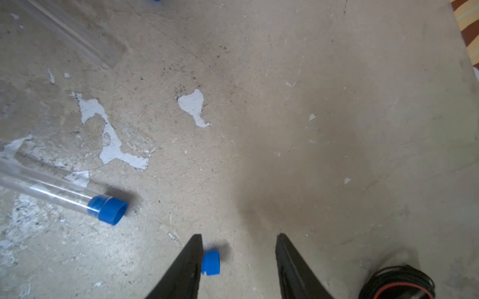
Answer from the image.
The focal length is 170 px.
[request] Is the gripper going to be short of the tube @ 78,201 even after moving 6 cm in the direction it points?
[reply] no
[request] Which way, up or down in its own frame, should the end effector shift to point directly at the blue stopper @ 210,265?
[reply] It's down in the gripper's frame.
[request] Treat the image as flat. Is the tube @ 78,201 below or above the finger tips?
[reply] The tube @ 78,201 appears above the finger tips in the image.
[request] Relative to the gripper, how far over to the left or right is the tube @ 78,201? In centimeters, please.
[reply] 11.5 cm to the left.
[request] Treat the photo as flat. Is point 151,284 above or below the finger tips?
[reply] Point 151,284 appears below the finger tips in the photo.
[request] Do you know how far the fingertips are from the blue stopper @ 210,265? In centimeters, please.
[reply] Looks like 5.2 cm.
